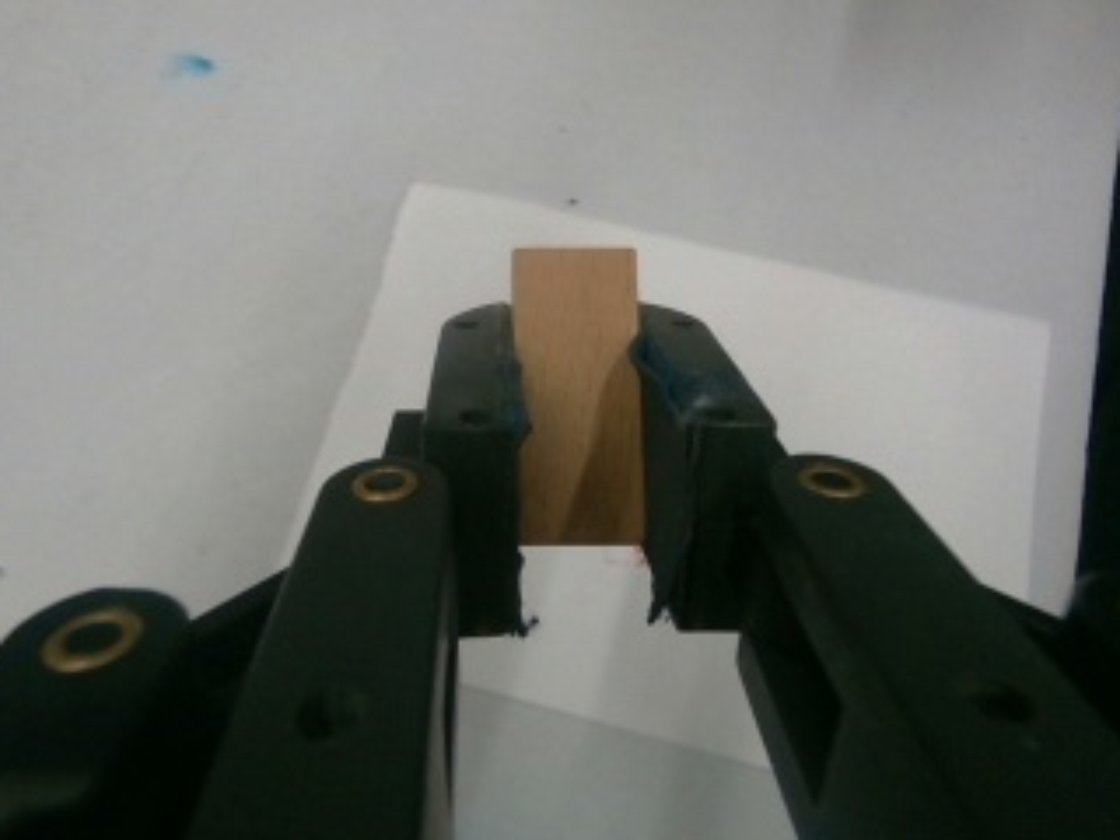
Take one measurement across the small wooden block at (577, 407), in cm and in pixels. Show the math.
Actual span ≈ 3.9 cm
Edges: (572, 251), (583, 545)
Span in the image = sqrt((583 - 572)^2 + (545 - 251)^2) = 294 px
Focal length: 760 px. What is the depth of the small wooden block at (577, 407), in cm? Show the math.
Distance from the camera = focal length * actual span / span in the image = 760 * 3.9 / 294 = 10.1 cm
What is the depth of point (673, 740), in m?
0.14
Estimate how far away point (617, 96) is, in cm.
18.7
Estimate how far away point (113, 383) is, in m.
0.17
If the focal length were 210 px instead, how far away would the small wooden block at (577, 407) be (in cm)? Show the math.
Distance from the camera = focal length * actual span / span in the image = 210 * 3.9 / 294 = 2.8 cm
